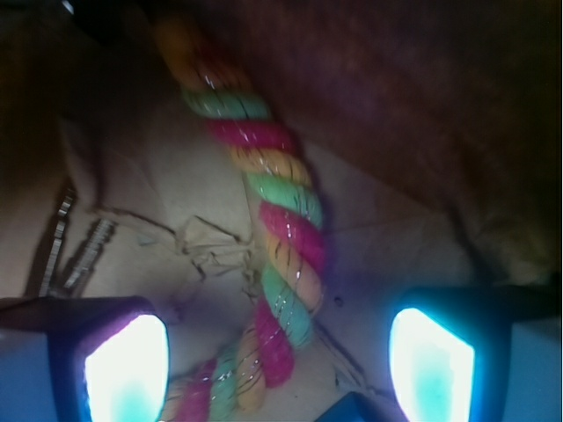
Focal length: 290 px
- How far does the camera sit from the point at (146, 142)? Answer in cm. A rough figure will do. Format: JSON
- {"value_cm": 10}
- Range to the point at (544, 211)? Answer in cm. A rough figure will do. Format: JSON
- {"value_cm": 9}
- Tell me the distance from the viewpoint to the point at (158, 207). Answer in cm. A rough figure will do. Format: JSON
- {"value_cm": 10}
